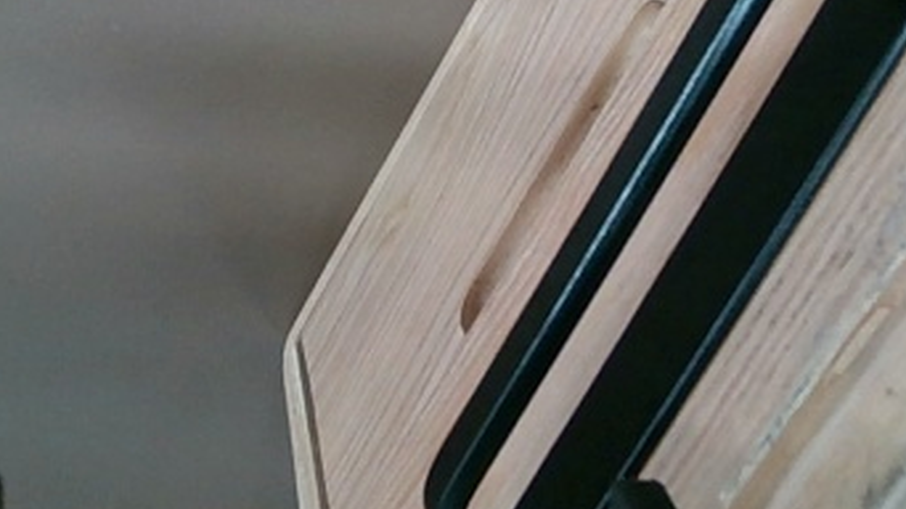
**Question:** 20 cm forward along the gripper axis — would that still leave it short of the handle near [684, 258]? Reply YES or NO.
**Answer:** NO

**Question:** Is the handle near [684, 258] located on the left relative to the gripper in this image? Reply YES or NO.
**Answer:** NO

